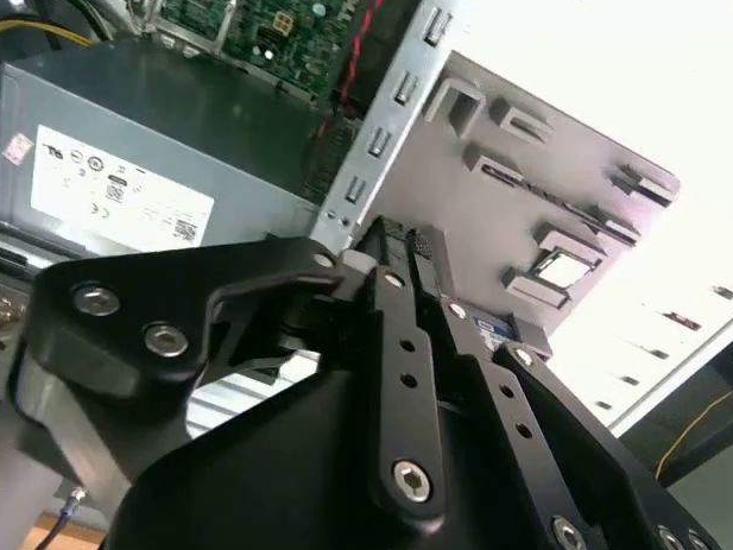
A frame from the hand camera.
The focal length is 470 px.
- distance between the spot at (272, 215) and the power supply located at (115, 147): 7.2cm
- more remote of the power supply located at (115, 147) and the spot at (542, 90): the spot at (542, 90)
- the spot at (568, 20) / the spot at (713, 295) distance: 27.7cm
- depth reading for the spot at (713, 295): 41.5cm
